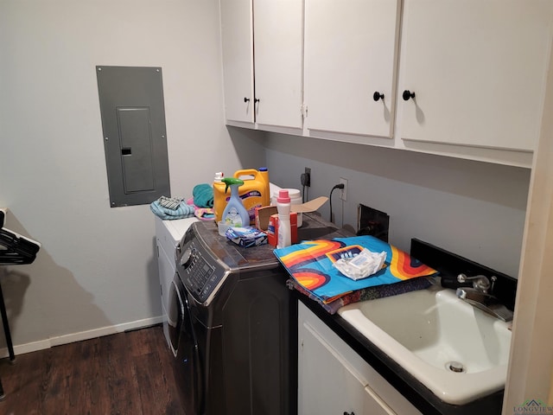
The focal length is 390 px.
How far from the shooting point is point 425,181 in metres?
1.42

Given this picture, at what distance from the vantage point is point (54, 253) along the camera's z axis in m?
2.51

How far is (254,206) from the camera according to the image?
1.88 metres

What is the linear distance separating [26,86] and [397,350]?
2.39m

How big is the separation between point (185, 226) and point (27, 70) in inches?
50.7

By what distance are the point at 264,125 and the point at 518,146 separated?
4.60 feet

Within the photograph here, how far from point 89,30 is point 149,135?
0.68m

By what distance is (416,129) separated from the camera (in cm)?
105

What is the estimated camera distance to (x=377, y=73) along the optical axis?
1160 mm

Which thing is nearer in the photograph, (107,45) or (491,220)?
(491,220)

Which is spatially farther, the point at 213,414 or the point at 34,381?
the point at 34,381

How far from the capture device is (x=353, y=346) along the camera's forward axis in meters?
1.06

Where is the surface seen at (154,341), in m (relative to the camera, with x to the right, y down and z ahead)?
(-0.82, 0.91, 2.65)

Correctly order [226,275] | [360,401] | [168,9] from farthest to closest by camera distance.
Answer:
[168,9]
[226,275]
[360,401]

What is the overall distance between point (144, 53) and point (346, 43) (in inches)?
64.4

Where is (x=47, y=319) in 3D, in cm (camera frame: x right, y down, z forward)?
(-149, 73, 257)

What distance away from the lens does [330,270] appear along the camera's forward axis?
4.28 ft

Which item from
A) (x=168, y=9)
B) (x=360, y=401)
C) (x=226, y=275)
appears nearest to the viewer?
(x=360, y=401)

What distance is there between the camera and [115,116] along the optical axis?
2.47 m

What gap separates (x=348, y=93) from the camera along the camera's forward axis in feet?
4.27

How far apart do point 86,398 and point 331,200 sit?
1.70m

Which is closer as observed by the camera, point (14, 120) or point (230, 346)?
point (230, 346)

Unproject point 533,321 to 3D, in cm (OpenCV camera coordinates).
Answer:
(36, 16, 54)
